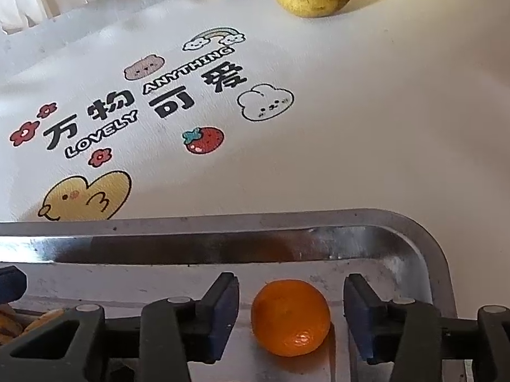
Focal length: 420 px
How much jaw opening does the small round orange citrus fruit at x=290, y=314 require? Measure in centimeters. 3.3 cm
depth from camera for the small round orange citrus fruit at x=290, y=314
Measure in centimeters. 16.4 cm
